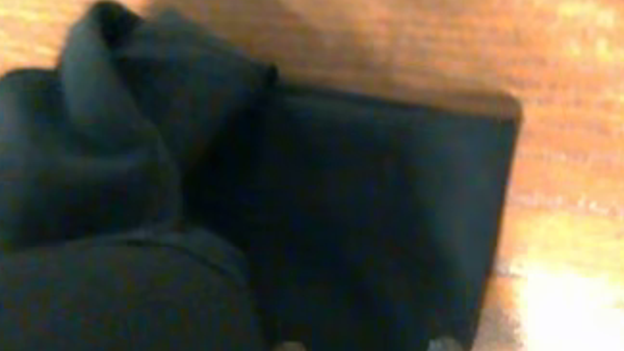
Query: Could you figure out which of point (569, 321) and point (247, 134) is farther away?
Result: point (247, 134)
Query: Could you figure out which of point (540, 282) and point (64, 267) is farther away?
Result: point (540, 282)
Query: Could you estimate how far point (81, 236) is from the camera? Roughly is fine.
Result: about 214 mm
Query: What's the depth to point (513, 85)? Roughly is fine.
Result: about 221 mm
